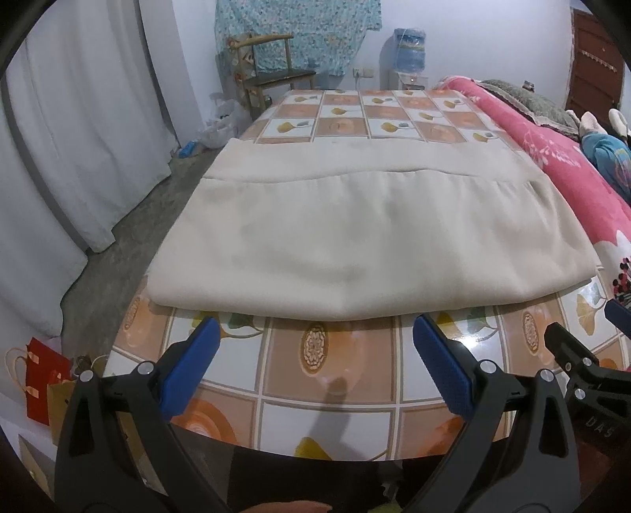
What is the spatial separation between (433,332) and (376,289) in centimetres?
9.2

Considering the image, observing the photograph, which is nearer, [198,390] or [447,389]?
[447,389]

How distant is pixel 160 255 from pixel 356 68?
214.2cm

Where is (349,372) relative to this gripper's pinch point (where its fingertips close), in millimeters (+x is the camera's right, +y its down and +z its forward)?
(24, 54, 29)

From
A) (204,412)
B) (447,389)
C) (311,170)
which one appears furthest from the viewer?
(311,170)

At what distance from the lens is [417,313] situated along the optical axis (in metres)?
0.18

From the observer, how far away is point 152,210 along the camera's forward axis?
115.1cm

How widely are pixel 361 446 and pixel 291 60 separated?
223.0 centimetres

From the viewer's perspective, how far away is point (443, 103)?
0.51 metres

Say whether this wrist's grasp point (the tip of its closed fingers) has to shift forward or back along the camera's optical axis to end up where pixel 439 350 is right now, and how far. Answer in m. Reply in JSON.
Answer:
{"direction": "back", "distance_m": 0.050}

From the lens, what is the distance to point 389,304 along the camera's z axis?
0.17 metres

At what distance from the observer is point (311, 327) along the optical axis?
0.610ft

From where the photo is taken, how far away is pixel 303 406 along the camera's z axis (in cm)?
14.7

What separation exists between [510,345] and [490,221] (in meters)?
0.13

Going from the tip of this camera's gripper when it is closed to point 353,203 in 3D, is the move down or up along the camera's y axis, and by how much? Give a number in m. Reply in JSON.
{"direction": "up", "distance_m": 0.083}

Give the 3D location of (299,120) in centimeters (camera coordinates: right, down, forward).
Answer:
(-3.8, -27.5, 45.6)

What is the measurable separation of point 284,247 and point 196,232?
107mm

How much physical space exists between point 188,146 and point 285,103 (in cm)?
140.4

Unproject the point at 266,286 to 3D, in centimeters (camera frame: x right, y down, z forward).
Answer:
(-4.3, 3.0, 20.2)

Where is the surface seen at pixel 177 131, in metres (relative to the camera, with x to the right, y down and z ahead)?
(-1.100, -0.944, 1.509)

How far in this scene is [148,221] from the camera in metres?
1.09

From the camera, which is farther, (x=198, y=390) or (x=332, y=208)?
(x=332, y=208)

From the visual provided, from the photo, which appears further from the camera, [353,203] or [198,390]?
[353,203]

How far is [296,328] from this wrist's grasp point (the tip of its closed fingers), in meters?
0.06

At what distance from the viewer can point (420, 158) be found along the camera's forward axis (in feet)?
0.98

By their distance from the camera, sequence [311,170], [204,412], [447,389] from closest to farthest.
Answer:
[447,389]
[204,412]
[311,170]

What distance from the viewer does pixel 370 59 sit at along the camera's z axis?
1.53 meters
